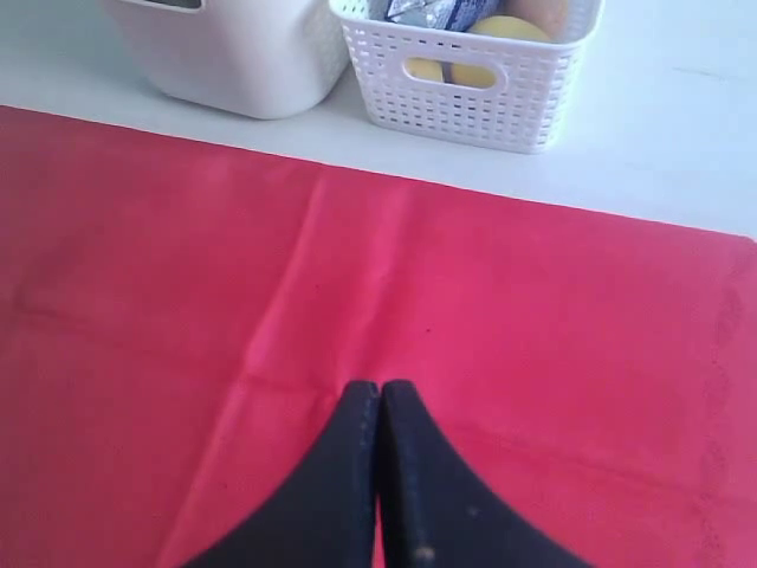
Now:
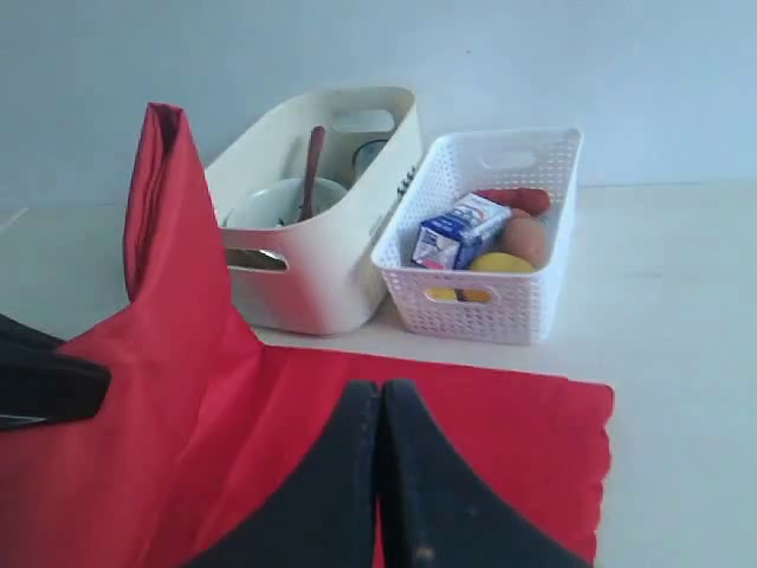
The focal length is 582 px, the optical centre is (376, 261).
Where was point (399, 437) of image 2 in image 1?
on the gripper
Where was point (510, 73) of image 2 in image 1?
out of view
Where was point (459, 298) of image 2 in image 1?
[447, 79]
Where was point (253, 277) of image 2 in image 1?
[154, 17]
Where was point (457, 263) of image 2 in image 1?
[451, 24]
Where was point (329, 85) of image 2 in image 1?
out of view
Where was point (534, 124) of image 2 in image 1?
out of view
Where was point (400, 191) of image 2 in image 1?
out of view
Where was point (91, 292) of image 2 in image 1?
out of view
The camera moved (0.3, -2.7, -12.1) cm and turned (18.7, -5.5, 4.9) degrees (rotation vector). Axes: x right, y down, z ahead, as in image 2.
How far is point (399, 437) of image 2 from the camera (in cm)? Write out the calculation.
Match in image 1: it moves with the camera, so can't triangulate
Depth by eye ≈ 9.2 cm
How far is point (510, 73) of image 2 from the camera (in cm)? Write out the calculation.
Match in image 1: out of view, so can't triangulate
Depth by eye ≈ 56.5 cm
